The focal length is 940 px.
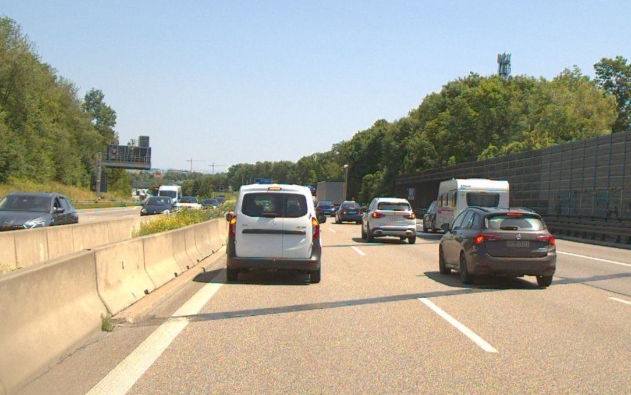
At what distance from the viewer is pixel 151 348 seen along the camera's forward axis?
9641 millimetres

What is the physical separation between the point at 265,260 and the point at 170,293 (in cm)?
256

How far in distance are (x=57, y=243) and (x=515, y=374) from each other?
11.5 meters

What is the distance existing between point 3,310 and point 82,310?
271 centimetres

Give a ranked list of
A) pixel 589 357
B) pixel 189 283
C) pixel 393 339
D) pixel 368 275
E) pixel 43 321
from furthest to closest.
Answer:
pixel 368 275 > pixel 189 283 > pixel 393 339 > pixel 589 357 > pixel 43 321

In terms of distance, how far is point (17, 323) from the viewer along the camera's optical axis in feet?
25.8

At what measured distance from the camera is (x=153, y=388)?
25.1 ft

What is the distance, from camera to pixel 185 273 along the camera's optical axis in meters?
18.2

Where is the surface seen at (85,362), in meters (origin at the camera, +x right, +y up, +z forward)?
(-2.13, -1.46, 8.76)

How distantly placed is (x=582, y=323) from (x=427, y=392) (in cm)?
529

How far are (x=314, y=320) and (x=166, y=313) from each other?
2.06 metres

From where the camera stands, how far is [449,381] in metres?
8.09

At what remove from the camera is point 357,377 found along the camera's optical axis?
322 inches

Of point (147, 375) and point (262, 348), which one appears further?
point (262, 348)

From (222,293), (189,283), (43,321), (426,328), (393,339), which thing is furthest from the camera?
(189,283)

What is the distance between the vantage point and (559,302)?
49.3 ft

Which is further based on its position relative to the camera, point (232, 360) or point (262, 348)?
point (262, 348)

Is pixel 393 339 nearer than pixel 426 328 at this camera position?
Yes

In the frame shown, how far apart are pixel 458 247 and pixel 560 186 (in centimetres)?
3605

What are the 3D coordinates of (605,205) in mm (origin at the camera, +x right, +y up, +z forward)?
(14291, -358, 46054)

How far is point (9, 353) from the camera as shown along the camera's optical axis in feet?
24.5

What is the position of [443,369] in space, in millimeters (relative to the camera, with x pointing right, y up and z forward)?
(1190, -1516, 8674)

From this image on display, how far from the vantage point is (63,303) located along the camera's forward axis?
375 inches
